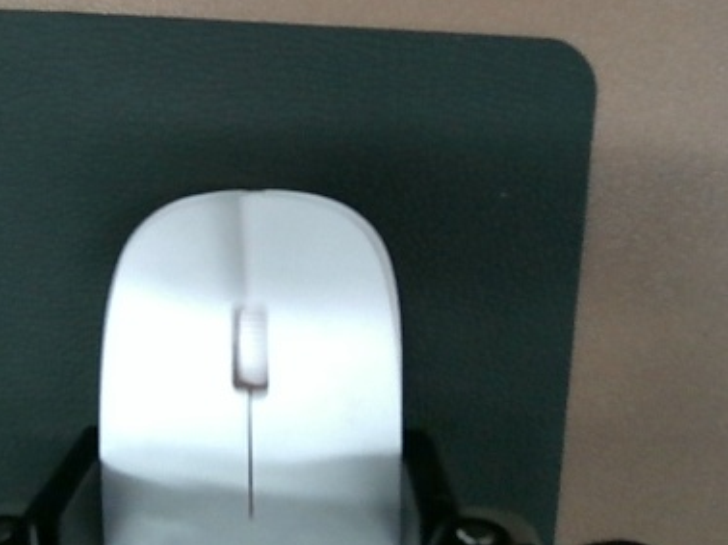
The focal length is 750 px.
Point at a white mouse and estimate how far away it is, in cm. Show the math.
Location: (251, 424)
Endpoints: (101, 427), (401, 427)
Span in the image = 401 - 101 = 300 px
Actual span ≈ 5.8 cm
Depth = focal length · actual span / span in the image = 750 · 5.8 / 300 = 14.5 cm
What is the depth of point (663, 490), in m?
0.167
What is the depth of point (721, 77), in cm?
15.8
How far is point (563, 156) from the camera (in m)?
0.158
